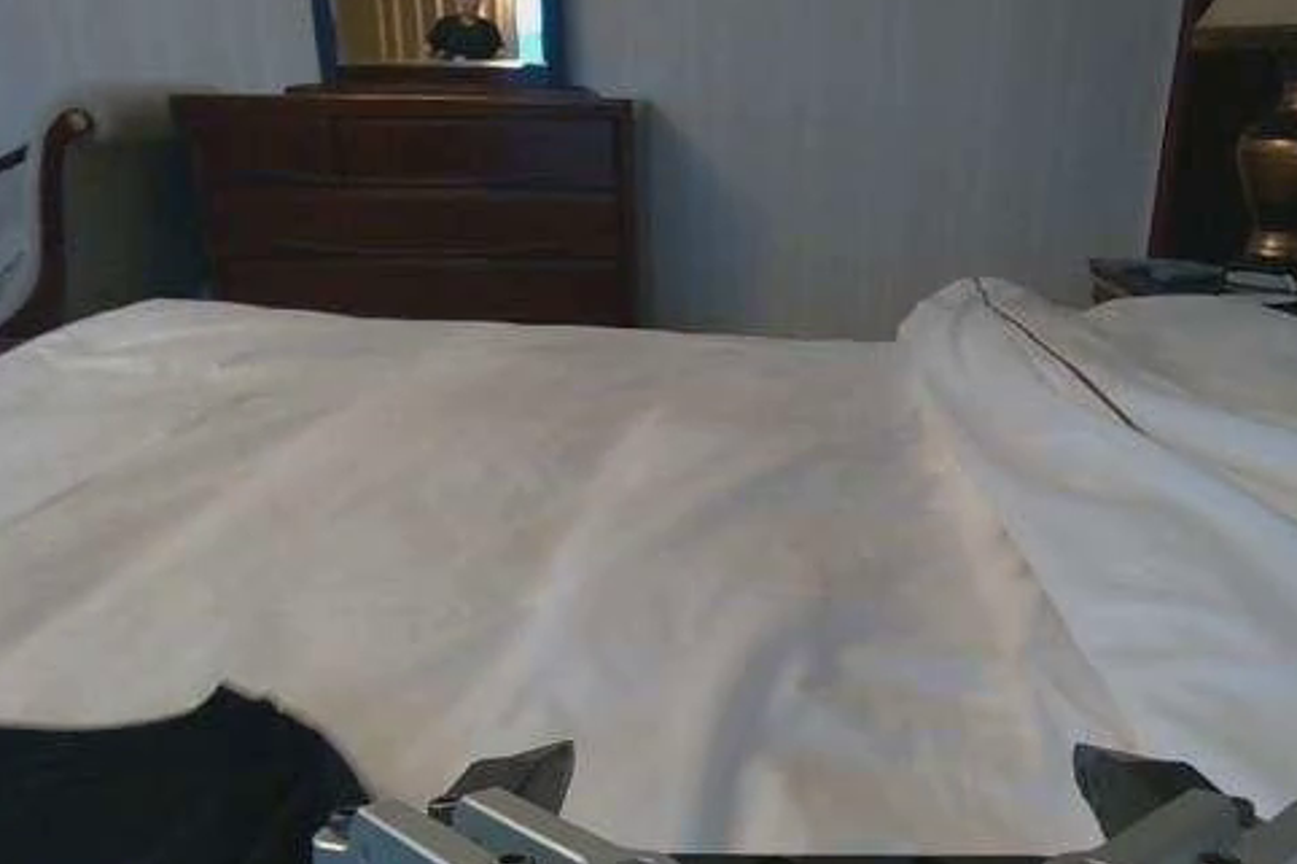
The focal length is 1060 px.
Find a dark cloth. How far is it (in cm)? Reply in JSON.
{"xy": [461, 41], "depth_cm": 293.9}
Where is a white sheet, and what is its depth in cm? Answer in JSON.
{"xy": [827, 593], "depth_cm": 64.8}
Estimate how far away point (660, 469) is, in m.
0.842
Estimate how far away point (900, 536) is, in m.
0.771
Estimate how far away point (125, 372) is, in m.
1.111
